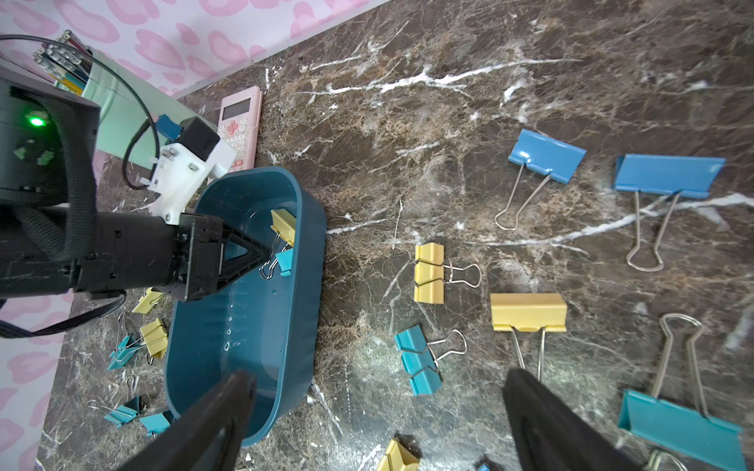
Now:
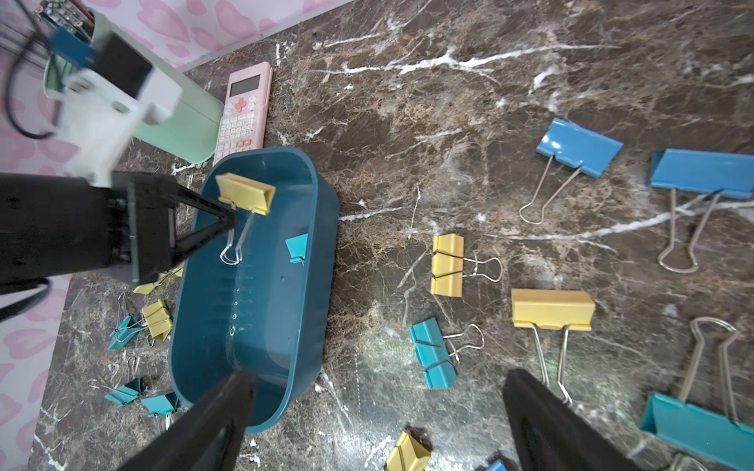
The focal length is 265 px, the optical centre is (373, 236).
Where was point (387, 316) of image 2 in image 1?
[374, 326]
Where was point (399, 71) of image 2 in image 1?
[380, 90]
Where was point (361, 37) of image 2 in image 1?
[344, 60]
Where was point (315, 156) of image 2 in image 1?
[303, 173]
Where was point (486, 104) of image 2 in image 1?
[461, 118]
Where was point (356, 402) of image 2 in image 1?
[346, 411]
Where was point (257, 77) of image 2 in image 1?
[248, 100]
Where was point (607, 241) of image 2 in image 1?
[578, 244]
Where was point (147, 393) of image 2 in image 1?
[146, 411]
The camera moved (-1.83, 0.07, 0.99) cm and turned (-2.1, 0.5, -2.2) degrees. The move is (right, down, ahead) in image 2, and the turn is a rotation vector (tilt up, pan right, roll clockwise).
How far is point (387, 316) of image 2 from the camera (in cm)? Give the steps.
In image 1: (374, 326)
Lens distortion: small
Without the rotation = (374, 326) rotated by (2.1, -0.5, 2.2) degrees = (368, 315)
Shift in x = 368 - 387 = -19 px
Pixels from centre = 368 - 373 = -5 px
Depth = (focal length * move right - pixels from centre * move ahead) / shift = (265 * (-1.83) - (-5) * 0.99) / (-19) = (-484.95 - (-4.95)) / (-19) = -480 / (-19) = 25.3 cm
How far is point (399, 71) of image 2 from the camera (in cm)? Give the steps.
In image 1: (380, 90)
Lens distortion: small, but non-square pixels can throw off triangulation
Depth ~ 30.5 cm
